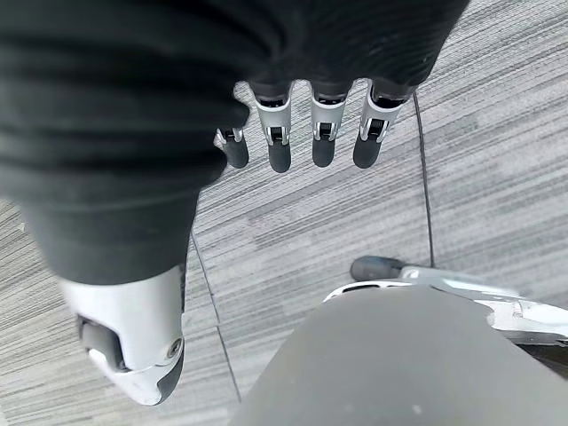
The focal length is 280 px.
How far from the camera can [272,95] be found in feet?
0.420

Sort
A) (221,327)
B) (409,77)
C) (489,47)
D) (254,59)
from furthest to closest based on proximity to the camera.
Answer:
(221,327) → (489,47) → (409,77) → (254,59)

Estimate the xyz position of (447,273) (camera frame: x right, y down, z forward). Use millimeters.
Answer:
(340, 90, 543)

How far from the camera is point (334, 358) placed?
0.182 meters

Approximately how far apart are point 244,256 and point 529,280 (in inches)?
21.88

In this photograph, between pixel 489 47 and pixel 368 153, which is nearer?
pixel 368 153

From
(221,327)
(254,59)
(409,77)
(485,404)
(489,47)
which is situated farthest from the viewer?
(221,327)

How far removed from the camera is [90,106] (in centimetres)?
4.8

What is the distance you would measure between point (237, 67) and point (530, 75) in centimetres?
69.1

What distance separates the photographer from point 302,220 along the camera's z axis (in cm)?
62.8

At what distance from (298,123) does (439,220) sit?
1.159 feet

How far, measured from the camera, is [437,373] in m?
0.156

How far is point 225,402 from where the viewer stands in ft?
2.259

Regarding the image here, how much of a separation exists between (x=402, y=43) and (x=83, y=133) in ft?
0.271

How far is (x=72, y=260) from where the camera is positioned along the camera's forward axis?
0.221ft

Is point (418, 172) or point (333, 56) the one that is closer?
point (333, 56)

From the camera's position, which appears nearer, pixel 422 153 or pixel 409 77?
pixel 409 77

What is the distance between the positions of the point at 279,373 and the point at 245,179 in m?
0.528

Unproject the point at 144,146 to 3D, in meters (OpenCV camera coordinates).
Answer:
(-0.025, -0.016, 0.055)

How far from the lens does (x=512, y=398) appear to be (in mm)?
134

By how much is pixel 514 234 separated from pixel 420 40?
59.6 centimetres

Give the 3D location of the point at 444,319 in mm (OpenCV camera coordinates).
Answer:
(130, 69, 212)

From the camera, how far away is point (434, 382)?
0.151 meters
